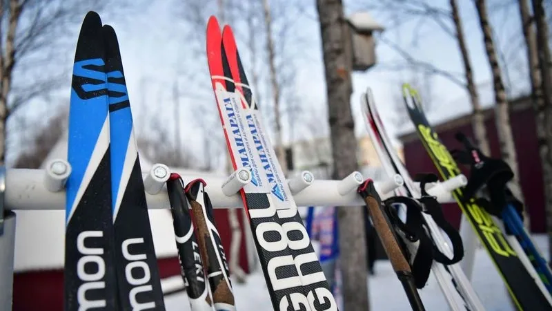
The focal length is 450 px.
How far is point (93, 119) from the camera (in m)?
0.609
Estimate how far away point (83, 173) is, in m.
0.570
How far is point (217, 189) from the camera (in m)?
0.655
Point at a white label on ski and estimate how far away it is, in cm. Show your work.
Location: (270, 165)
Edges: (239, 93), (290, 216)
Size in pixels = sqrt((290 - 239)^2 + (216 - 93)^2) = 133 px
True size: about 21.9 cm
Distance from the camera = focal length * true size / size in pixels = 450 * 21.9 / 133 = 74.1 cm
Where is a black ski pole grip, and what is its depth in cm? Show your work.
Location: (206, 242)
Edges: (192, 181), (225, 304)
Size in pixels = sqrt((225 - 192)^2 + (304 - 181)^2) = 127 px
True size: about 16.7 cm
Distance from the camera = focal length * true size / size in pixels = 450 * 16.7 / 127 = 59.2 cm
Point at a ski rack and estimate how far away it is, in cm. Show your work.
Location: (218, 186)
Edges: (7, 186), (463, 183)
Size in pixels = sqrt((463 - 7)^2 + (186 - 183)^2) = 456 px
True size: about 63.2 cm
Distance from the camera = focal length * true size / size in pixels = 450 * 63.2 / 456 = 62.4 cm
